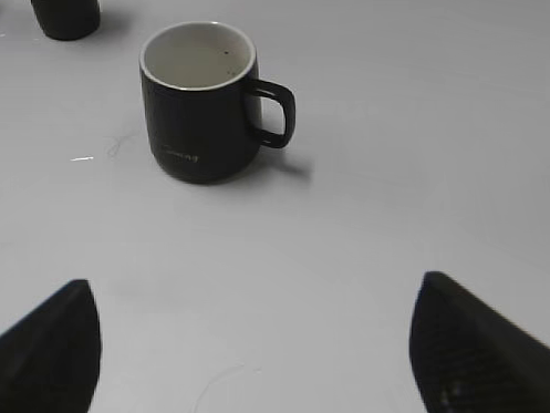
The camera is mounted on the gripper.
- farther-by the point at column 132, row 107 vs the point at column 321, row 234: 7.6 cm.
